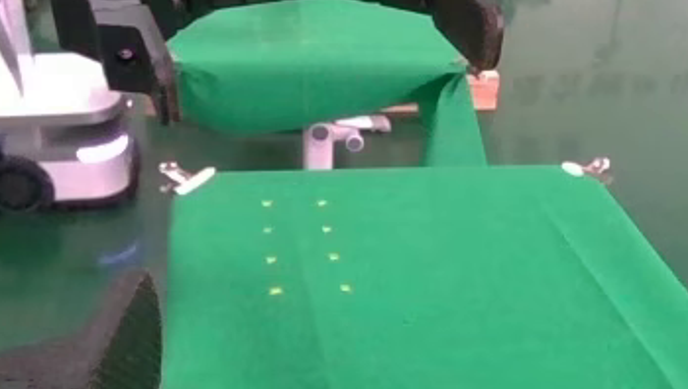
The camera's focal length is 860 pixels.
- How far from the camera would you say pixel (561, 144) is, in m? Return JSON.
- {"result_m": 2.48}
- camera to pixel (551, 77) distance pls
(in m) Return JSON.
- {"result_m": 2.88}
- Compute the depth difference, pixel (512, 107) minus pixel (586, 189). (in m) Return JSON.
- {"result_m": 1.61}
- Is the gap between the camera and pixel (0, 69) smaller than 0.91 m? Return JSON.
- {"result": false}
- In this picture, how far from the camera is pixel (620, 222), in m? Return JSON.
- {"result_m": 1.01}
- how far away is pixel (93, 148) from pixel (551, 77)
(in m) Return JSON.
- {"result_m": 1.59}
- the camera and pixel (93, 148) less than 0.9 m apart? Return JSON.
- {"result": false}
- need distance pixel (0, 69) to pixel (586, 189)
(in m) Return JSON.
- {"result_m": 1.39}
